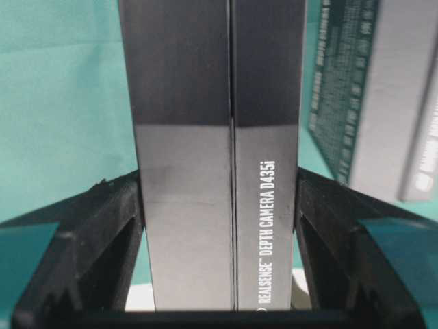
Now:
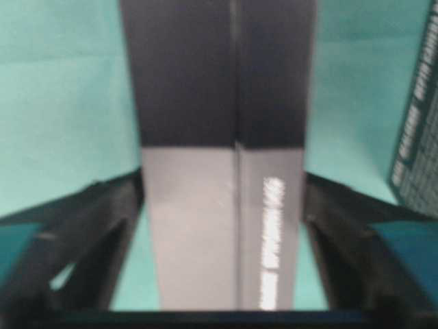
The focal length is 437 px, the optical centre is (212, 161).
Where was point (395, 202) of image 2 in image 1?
[314, 145]
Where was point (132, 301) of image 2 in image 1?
hidden
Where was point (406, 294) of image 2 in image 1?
on the gripper
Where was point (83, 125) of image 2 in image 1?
[75, 99]
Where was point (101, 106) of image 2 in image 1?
[89, 83]
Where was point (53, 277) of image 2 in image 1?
on the gripper
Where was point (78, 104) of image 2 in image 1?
[71, 82]
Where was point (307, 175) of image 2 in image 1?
on the gripper
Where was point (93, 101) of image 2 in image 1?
[82, 80]
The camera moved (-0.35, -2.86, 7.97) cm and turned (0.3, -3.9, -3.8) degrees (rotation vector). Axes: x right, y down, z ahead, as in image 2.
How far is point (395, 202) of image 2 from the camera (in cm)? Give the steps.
Same point in image 1: (314, 145)
Lens distortion: small
Without the rotation = (314, 145) rotated by (-0.3, 3.9, 3.8) degrees = (347, 155)
Shift in x = 347 - 395 = -48 px
Pixels from centre = 347 - 212 = 135 px
Depth = (focal length · move right - pixels from centre · move ahead) / shift = (437 · (-0.35) - 135 · 7.97) / (-48) = (-152.95 - 1075.95) / (-48) = -1228.9 / (-48) = 25.6 cm
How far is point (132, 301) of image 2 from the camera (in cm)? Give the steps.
Same point in image 1: hidden, so can't triangulate
Depth by eye ≈ 29.8 cm
